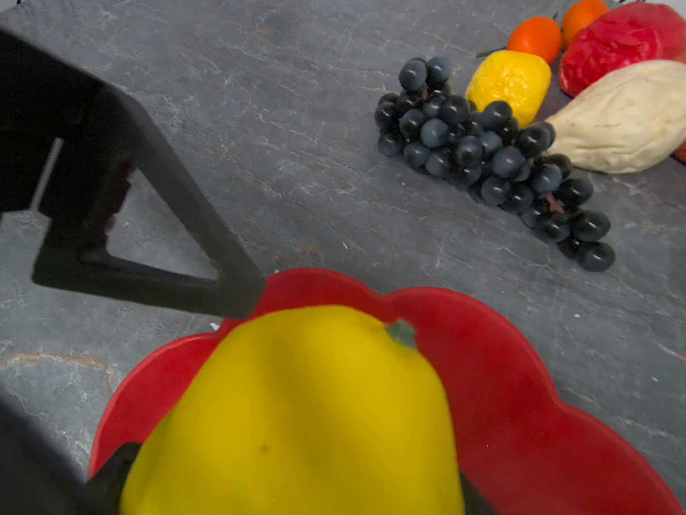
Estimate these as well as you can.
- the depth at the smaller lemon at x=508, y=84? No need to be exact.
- Approximately 30 cm.
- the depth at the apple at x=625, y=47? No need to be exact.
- Approximately 31 cm.
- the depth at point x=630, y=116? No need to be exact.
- Approximately 28 cm.
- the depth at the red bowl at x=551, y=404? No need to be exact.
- Approximately 19 cm.
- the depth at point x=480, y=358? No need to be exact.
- Approximately 20 cm.
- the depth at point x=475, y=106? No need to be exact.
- Approximately 31 cm.
